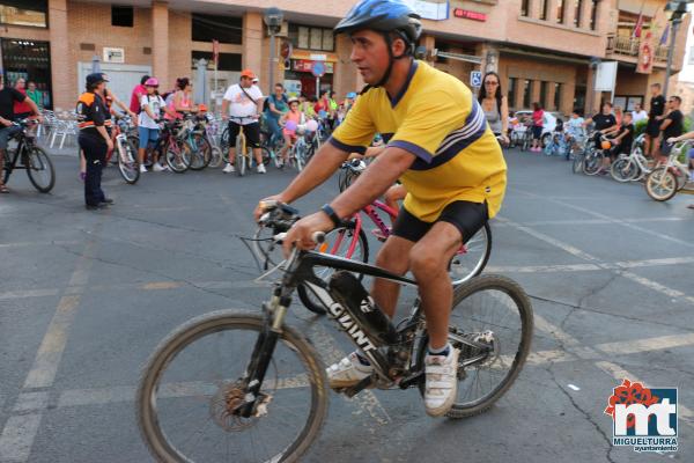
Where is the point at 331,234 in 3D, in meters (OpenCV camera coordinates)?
(-0.13, 0.02, 5.11)

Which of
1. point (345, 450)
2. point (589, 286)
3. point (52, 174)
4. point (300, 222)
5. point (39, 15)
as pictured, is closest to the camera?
point (300, 222)

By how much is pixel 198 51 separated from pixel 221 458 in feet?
95.4

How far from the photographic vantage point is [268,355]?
244cm

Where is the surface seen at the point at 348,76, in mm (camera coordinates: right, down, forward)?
(92, -8186, 32344)

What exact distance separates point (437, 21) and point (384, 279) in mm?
31269

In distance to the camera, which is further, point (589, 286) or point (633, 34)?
point (633, 34)

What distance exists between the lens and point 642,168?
13836 mm

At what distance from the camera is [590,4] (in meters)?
38.6

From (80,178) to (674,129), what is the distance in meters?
12.4

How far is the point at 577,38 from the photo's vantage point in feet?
125

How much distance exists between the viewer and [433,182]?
112 inches

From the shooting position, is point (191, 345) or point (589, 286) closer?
point (191, 345)

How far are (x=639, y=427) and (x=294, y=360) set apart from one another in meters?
1.87

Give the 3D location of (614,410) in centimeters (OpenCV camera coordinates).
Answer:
(145, 97, 331)

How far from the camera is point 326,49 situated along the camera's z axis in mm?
31797

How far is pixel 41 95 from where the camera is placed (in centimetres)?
2509

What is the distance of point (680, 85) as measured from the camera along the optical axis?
161 ft

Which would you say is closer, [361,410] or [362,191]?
[362,191]

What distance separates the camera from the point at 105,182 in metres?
10.8

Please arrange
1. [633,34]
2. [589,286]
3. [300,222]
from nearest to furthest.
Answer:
[300,222], [589,286], [633,34]

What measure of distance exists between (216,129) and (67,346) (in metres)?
14.0

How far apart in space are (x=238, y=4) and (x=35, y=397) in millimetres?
26110
